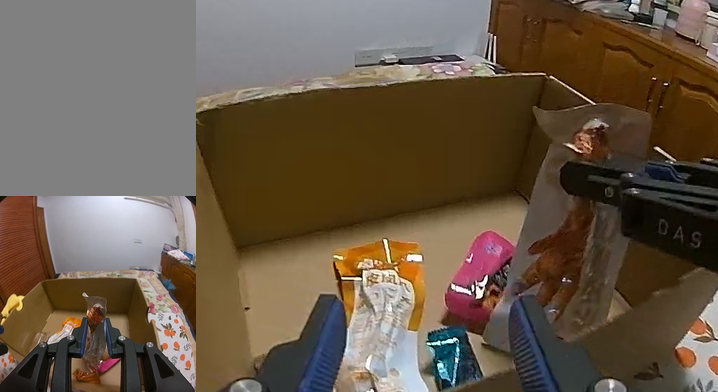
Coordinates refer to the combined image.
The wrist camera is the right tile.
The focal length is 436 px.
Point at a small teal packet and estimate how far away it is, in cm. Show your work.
Location: (451, 358)
Opposite edges: (429, 364), (472, 349)
Size in pixels = sqrt((472 - 429)**2 + (364 - 349)**2) = 46 px
Actual size ~ 2.8 cm
Distance from the camera = focal length * actual size / size in pixels = 436 * 2.8 / 46 = 26.5 cm
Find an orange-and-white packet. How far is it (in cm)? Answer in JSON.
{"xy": [380, 312], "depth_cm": 28.0}
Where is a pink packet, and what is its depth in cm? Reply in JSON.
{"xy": [479, 269], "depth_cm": 30.0}
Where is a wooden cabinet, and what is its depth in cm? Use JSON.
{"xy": [631, 72], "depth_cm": 150.1}
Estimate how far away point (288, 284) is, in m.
0.314
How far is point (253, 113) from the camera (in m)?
0.288
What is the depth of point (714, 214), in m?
0.125
